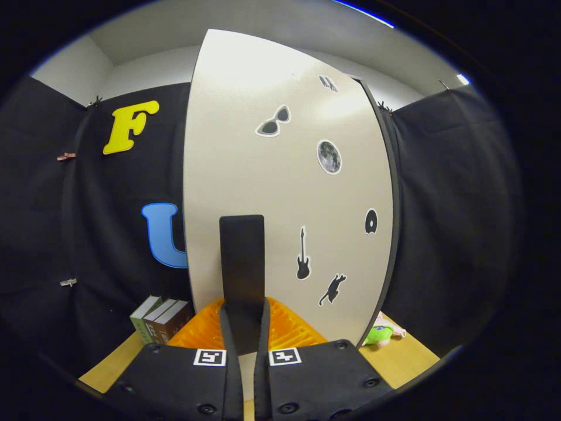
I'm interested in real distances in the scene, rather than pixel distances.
the spot at pixel (207, 87) → the spot at pixel (228, 188) length = 0.13 m
the spot at pixel (215, 120) → the spot at pixel (301, 344) length = 0.21 m
the spot at pixel (142, 206) → the spot at pixel (101, 148) length = 0.42 m
